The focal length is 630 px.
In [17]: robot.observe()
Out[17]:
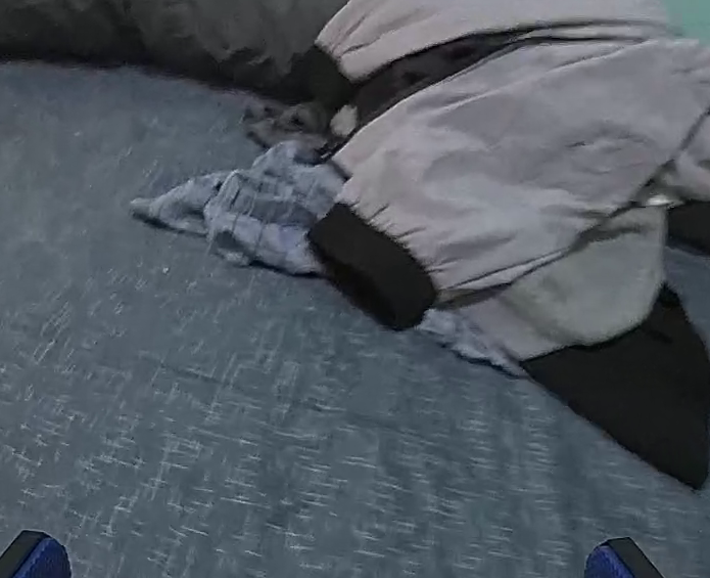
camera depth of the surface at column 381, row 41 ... 20 in
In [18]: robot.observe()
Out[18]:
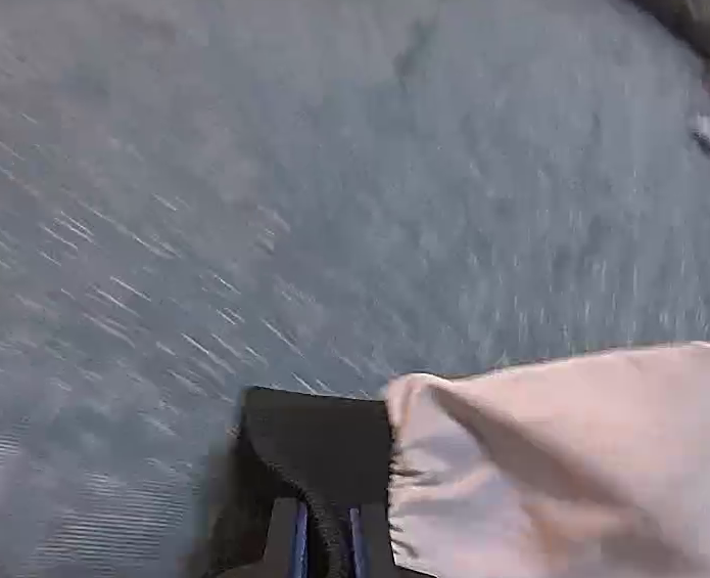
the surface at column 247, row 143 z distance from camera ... 10 in
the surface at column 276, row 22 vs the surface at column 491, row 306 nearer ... the surface at column 491, row 306
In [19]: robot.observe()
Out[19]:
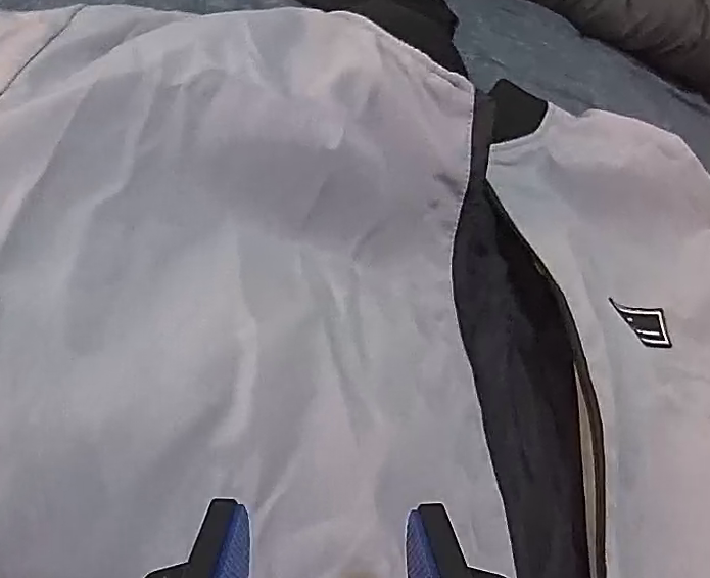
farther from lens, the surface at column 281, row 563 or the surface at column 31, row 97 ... the surface at column 31, row 97
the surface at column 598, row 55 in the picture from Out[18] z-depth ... 20 in
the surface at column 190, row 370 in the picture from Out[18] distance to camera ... 7 in
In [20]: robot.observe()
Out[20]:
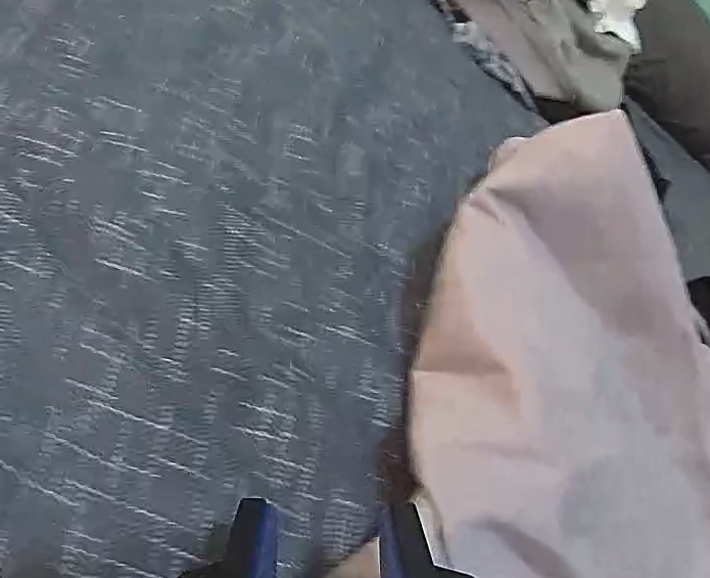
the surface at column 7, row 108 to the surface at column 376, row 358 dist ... 5 in
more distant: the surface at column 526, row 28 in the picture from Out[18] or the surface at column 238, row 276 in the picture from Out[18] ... the surface at column 526, row 28 in the picture from Out[18]
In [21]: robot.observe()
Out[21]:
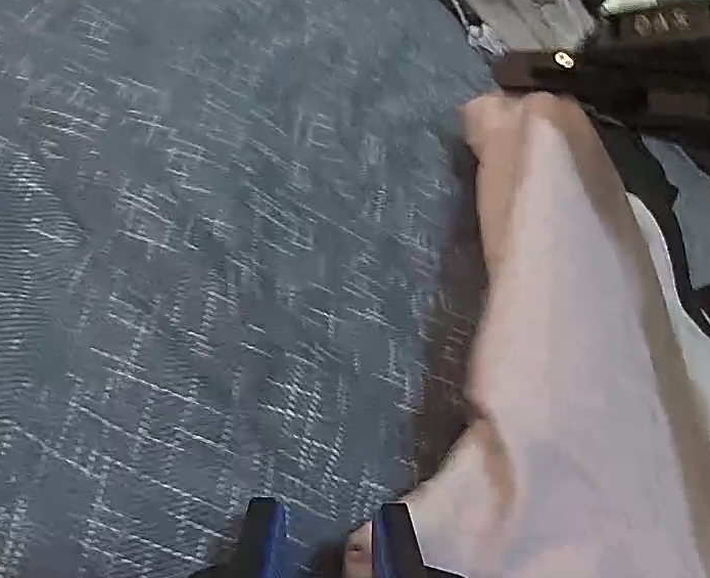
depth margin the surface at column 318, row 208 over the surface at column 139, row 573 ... 4 in
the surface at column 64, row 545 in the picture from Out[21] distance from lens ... 4 in
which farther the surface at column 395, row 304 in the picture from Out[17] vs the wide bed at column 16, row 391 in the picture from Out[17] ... the surface at column 395, row 304 in the picture from Out[17]
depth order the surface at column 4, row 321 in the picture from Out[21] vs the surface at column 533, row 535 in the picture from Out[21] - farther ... the surface at column 533, row 535 in the picture from Out[21]
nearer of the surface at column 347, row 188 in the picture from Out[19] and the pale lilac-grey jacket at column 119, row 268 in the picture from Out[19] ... the pale lilac-grey jacket at column 119, row 268 in the picture from Out[19]
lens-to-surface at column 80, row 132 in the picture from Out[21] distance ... 6 in
